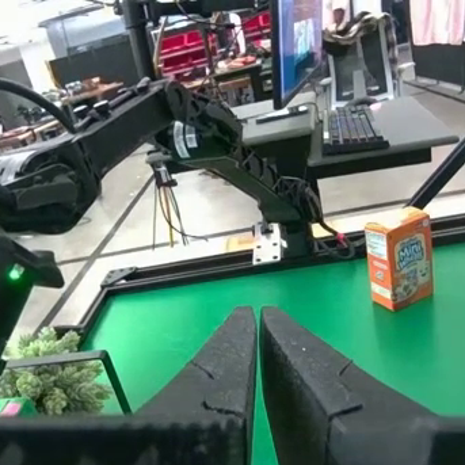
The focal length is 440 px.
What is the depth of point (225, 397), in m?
0.063
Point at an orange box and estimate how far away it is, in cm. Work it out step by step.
Location: (397, 235)
Opposite edges: (396, 212), (404, 307)
Apparent size = sqrt((404 - 396)^2 + (307 - 212)^2) = 95 px
Physical size: about 13.1 cm
Distance = focal length * physical size / apparent size = 440 * 13.1 / 95 = 60.7 cm
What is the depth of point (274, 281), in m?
0.748
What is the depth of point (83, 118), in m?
0.357
